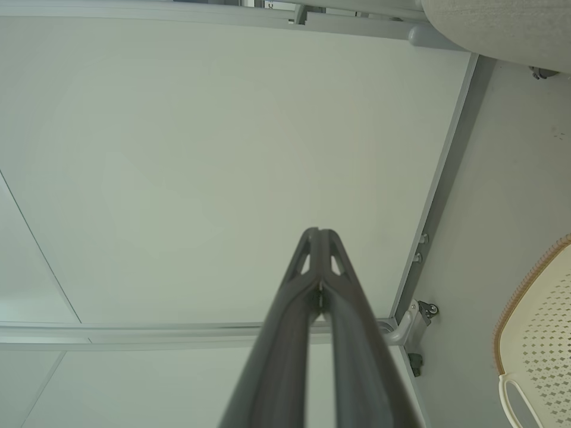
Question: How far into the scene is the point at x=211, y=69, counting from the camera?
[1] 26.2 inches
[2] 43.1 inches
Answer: [1]

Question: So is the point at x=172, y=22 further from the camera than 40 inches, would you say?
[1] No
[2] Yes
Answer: [1]

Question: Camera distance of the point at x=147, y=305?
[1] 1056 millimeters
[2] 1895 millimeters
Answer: [1]

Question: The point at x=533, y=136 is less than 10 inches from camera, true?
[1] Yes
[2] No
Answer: [2]

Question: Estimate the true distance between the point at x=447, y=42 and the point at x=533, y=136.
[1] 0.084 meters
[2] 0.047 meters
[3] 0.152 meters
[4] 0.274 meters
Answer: [4]

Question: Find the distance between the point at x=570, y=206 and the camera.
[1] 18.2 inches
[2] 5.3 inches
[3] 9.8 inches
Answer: [1]

